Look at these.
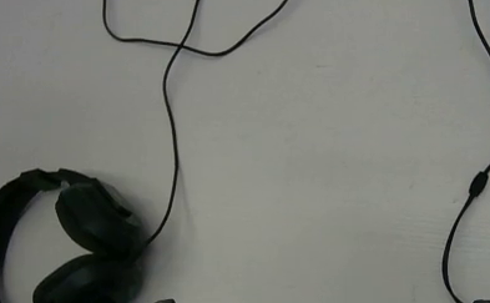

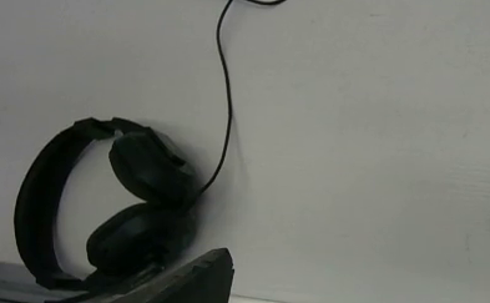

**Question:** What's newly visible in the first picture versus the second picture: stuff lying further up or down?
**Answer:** up

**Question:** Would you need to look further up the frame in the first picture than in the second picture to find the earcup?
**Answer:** no

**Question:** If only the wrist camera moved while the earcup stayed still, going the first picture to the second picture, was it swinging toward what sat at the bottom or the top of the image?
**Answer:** the bottom

